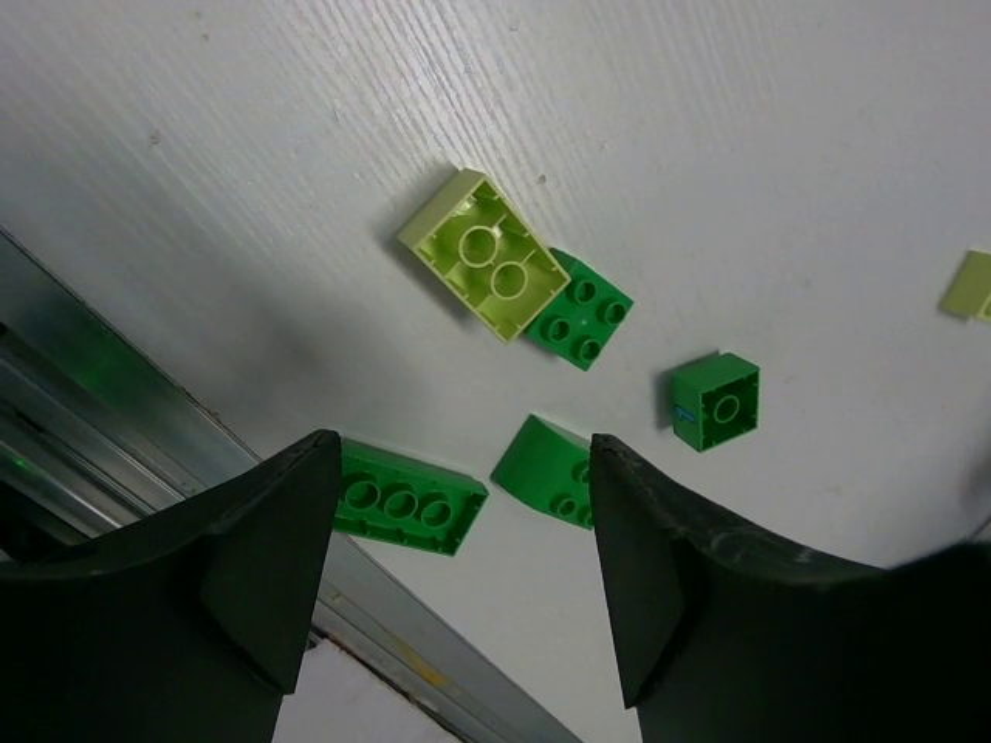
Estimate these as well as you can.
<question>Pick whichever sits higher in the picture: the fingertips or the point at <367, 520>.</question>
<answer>the fingertips</answer>
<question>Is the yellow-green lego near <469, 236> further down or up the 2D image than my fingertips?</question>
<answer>up</answer>
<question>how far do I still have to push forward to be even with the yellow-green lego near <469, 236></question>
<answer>about 74 mm</answer>
